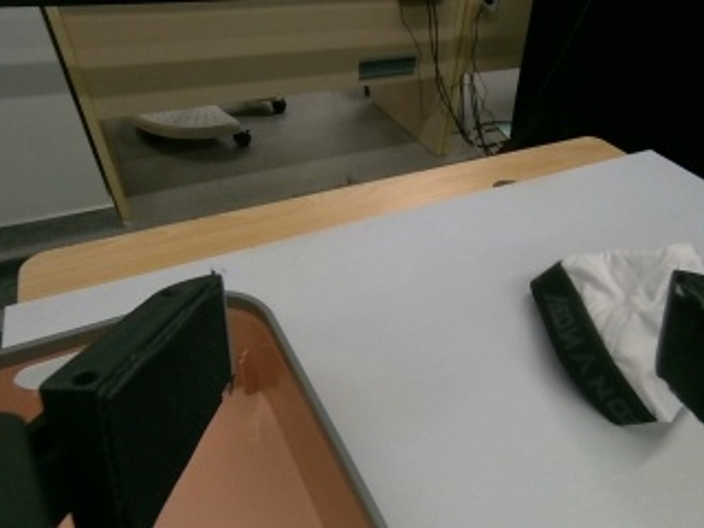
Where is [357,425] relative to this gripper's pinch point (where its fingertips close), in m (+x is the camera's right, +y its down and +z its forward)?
(-0.015, 0.106, 0.223)

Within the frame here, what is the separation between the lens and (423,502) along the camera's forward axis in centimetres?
29.5

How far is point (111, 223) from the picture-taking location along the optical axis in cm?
148.2

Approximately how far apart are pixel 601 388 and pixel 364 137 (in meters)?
1.766

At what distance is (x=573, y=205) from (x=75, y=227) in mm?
1388

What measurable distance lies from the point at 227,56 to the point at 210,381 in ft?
4.753

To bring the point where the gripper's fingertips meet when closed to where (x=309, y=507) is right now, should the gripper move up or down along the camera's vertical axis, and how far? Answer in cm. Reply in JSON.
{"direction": "down", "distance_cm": 14.0}

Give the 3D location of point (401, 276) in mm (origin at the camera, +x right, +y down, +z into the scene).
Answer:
(48, 11, 453)

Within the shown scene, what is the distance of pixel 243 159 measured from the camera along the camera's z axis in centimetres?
180.9

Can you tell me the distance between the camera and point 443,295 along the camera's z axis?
1.423 feet

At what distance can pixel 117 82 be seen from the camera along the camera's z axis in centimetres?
129.4

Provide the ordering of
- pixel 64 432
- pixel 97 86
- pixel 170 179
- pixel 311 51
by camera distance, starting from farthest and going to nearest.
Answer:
pixel 170 179
pixel 311 51
pixel 97 86
pixel 64 432

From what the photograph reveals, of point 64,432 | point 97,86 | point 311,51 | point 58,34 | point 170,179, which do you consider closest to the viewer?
point 64,432

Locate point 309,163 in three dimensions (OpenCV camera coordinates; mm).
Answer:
(-156, -375, 1808)

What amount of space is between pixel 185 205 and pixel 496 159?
1171 mm

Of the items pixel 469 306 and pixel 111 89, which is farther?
pixel 111 89

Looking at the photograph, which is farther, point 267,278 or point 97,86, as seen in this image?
point 97,86

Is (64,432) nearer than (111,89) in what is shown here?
Yes

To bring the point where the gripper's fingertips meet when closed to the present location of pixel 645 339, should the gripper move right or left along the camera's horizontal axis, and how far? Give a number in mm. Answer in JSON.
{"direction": "right", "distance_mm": 184}

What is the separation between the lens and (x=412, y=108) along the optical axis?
6.336 feet

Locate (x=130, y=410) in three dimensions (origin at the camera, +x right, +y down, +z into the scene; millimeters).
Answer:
(-29, 19, 65)

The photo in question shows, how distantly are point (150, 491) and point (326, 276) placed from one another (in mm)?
383

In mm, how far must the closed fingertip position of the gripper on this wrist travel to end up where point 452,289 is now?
337

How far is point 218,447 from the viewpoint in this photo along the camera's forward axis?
0.320 meters

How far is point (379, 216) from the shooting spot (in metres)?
0.524

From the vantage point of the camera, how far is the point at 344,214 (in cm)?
55.8

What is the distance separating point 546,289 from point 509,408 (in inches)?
4.46
